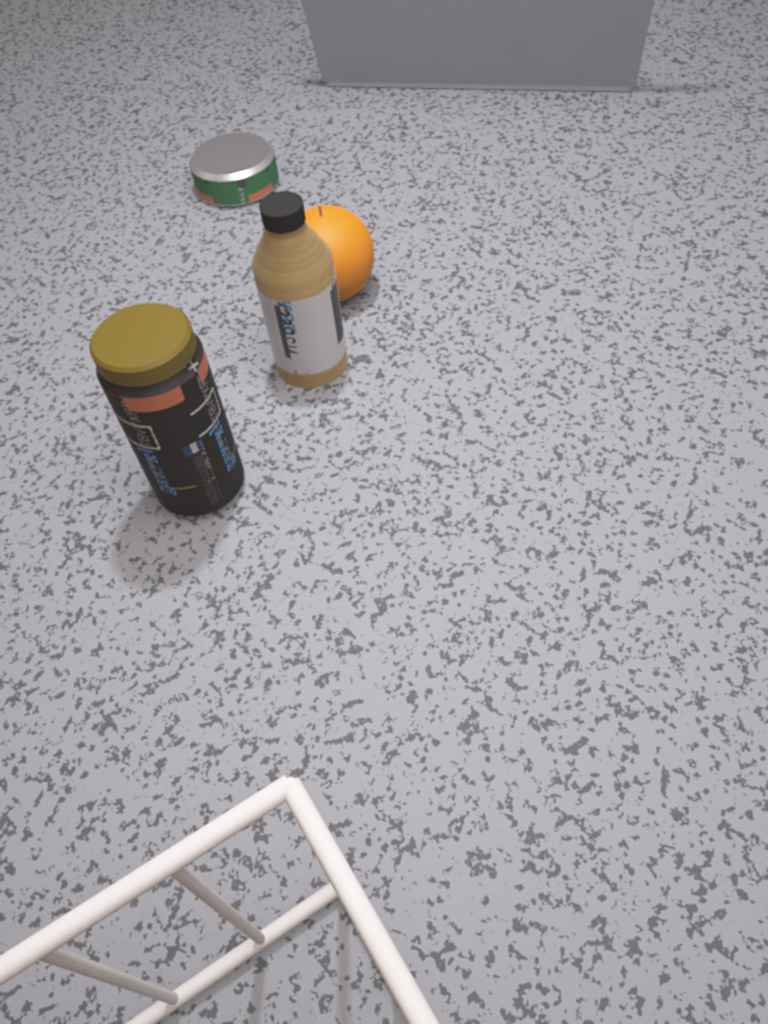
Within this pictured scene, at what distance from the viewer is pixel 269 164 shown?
77.9 cm

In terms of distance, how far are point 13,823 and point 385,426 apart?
35.4cm

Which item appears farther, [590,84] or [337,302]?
[590,84]

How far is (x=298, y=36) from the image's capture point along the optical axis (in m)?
1.008

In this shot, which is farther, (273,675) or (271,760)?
(273,675)

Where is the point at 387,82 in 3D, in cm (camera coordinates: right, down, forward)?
(0.4, -48.7, 90.5)

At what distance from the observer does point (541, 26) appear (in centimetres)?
80.4

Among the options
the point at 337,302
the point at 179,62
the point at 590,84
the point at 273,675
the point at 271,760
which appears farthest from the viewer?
the point at 179,62

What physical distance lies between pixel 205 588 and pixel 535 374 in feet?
0.985

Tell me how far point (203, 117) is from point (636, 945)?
897 millimetres

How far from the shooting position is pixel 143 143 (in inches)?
34.60

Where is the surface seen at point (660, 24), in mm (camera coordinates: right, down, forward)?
(331, -584, 956)

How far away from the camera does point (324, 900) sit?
403mm

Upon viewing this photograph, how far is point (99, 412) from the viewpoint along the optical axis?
2.081ft

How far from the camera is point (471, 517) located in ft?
1.796

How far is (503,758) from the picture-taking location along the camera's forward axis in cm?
44.8

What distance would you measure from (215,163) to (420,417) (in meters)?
0.371
